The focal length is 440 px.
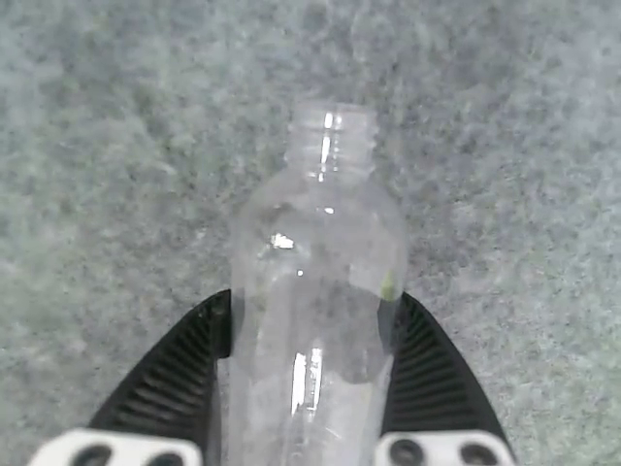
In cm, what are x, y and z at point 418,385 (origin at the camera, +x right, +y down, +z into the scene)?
(2.4, 3.3, 9.4)

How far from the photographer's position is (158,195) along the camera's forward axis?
0.131 metres

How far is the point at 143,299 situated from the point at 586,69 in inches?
6.18

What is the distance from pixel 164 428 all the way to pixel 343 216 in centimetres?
7.2

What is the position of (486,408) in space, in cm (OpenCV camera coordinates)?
(3.4, 3.4, 8.4)

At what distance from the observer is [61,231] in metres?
0.130

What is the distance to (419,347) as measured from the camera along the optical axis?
0.347 ft

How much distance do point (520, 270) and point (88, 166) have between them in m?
0.143

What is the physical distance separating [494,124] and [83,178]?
12.5cm

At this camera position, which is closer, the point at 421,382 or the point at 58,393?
the point at 421,382

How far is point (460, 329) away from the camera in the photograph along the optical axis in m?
0.157

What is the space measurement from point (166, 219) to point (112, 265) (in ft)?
0.071

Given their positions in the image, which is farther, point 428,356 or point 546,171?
point 546,171

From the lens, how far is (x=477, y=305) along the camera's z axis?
0.509ft

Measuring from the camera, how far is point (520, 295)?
0.157 meters

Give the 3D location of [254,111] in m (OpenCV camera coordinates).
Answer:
(-0.015, -0.035, 0.128)

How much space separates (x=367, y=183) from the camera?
13.1 cm

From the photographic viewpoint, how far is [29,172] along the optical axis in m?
0.125

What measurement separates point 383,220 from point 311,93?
4.4 centimetres

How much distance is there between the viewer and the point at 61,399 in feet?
0.468
